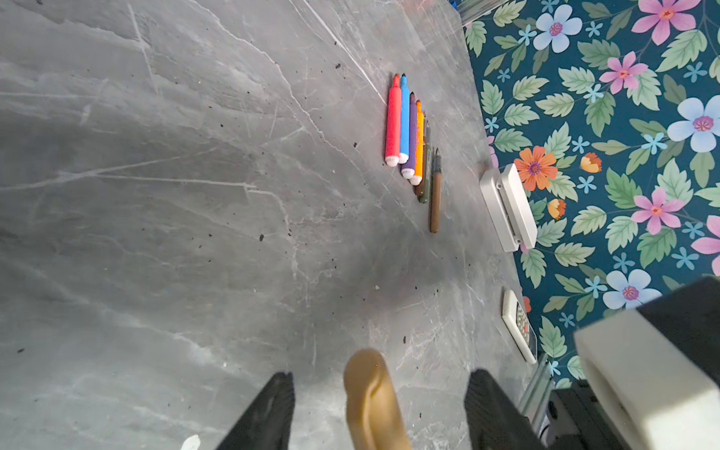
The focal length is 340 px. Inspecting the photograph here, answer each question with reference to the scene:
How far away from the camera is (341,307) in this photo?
278mm

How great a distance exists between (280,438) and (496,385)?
2.07 inches

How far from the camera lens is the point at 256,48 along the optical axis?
257 mm

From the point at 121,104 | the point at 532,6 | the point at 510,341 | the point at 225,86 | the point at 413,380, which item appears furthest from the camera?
the point at 532,6

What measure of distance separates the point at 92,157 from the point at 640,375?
23.3 cm

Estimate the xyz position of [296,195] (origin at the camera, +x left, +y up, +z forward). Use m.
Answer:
(0.048, 0.022, 0.263)

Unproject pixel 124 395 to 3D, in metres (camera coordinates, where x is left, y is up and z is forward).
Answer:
(0.107, -0.073, 0.168)

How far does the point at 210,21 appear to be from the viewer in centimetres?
23.2

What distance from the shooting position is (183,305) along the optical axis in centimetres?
19.2

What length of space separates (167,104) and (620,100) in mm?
724

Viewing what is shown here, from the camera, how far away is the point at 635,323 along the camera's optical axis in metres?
0.098

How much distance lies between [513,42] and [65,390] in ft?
2.726

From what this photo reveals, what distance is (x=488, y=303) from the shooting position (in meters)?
0.512

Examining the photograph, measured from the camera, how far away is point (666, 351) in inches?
3.50

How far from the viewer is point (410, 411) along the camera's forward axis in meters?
0.322

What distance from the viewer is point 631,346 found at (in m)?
0.094

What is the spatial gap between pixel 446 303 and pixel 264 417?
36.7 centimetres

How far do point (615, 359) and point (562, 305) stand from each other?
683 millimetres

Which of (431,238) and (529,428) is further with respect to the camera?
(431,238)

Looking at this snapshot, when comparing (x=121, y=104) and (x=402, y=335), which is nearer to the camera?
(x=121, y=104)

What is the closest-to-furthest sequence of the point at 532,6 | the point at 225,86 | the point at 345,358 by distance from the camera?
the point at 225,86 → the point at 345,358 → the point at 532,6

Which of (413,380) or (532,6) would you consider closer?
(413,380)

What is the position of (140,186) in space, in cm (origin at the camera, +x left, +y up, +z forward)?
(11.5, 2.0, 18.5)
